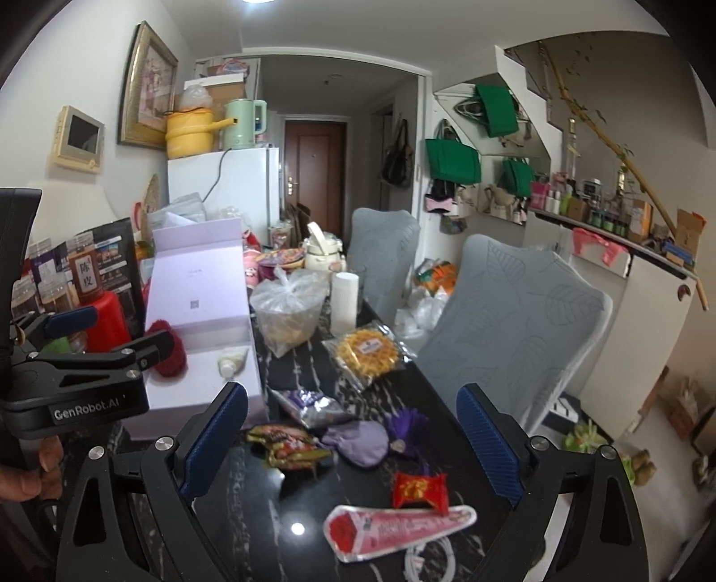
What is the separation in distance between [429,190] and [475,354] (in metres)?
1.718

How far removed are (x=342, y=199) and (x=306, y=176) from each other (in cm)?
67.2

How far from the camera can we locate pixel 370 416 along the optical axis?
0.378 meters

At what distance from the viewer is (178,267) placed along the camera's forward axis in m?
0.531

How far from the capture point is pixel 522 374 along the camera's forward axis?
48.2cm

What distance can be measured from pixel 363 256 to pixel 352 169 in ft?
10.322

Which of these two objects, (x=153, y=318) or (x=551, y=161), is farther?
(x=551, y=161)

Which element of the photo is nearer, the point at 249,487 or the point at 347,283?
the point at 249,487

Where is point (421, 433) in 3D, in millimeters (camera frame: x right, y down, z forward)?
(96, 176, 345)

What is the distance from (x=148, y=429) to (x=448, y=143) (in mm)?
2210

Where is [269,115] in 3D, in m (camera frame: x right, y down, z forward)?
(-1.117, -2.556, 2.946)

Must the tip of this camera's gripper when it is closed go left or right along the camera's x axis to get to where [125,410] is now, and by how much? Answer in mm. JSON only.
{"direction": "left", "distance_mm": 99}

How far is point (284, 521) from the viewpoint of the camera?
223mm

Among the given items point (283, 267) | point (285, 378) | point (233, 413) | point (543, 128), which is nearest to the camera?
point (233, 413)

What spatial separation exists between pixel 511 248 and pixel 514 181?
1.888m

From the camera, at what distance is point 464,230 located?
2224mm

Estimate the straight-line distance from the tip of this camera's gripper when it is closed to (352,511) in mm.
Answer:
216

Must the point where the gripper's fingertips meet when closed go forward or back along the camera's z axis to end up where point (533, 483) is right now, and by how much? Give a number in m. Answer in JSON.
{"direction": "back", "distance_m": 0.079}

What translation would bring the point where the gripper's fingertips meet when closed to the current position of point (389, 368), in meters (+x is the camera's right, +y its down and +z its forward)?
(0.059, 0.064, 0.304)

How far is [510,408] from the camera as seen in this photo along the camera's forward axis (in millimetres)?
482

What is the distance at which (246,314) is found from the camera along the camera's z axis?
509mm

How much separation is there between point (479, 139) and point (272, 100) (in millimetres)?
2329

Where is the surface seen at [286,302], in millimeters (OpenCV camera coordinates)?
(-119, -6, 489)

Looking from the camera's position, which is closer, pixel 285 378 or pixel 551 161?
pixel 285 378

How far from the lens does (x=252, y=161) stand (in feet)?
3.337

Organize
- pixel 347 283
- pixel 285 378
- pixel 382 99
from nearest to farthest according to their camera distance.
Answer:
1. pixel 285 378
2. pixel 347 283
3. pixel 382 99

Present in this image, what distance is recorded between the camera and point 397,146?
215.7 centimetres
